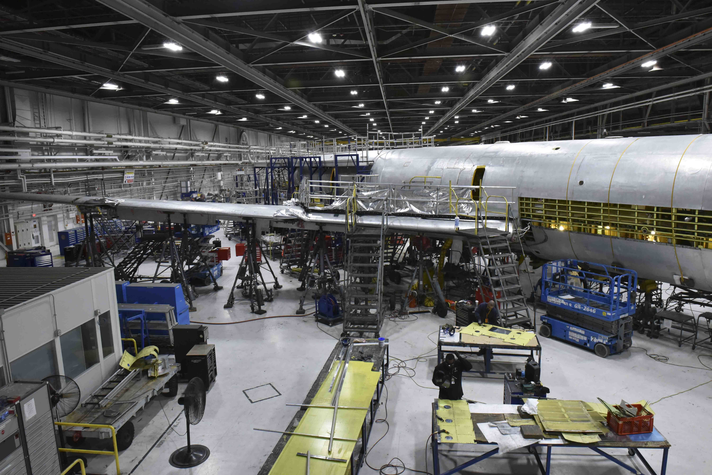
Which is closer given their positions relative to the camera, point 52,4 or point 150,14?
point 150,14

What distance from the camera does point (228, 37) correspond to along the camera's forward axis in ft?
49.4

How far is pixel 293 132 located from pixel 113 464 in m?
46.5

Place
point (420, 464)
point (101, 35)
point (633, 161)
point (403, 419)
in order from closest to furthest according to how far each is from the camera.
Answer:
point (420, 464) → point (403, 419) → point (633, 161) → point (101, 35)

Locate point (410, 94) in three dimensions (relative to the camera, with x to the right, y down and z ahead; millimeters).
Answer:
(3410, -8961, 25281)

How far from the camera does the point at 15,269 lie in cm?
1020

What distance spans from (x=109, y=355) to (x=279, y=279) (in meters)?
10.7

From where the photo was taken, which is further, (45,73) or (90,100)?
(90,100)

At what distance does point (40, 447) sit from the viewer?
6.27m

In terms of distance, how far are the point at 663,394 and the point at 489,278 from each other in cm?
497

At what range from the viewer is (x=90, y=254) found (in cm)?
1814

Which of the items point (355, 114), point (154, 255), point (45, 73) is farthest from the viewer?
point (355, 114)

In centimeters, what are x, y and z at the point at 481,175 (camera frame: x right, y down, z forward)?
(490, -243, 1573)

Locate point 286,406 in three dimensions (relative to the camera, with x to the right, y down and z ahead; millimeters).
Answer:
(-1653, 3997, 9539)

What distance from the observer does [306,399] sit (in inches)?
319

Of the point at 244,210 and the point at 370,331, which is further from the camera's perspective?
the point at 244,210

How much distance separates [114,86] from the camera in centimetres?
1939

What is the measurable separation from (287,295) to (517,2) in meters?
13.9

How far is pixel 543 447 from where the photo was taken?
7.91 metres

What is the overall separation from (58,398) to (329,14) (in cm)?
1386

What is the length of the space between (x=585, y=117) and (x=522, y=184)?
18723 mm

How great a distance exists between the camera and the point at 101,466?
24.8ft

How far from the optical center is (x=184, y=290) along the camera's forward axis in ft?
55.2
